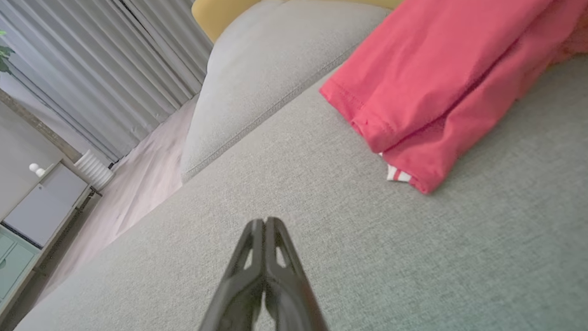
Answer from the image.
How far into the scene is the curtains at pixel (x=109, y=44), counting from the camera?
327 centimetres.
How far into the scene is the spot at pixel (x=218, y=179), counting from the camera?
36 centimetres.
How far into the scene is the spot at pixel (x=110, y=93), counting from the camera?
347 centimetres.
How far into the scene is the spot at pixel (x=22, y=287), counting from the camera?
174 centimetres.
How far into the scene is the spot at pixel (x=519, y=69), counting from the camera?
18 centimetres.
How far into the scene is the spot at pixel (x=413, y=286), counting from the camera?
15 centimetres.
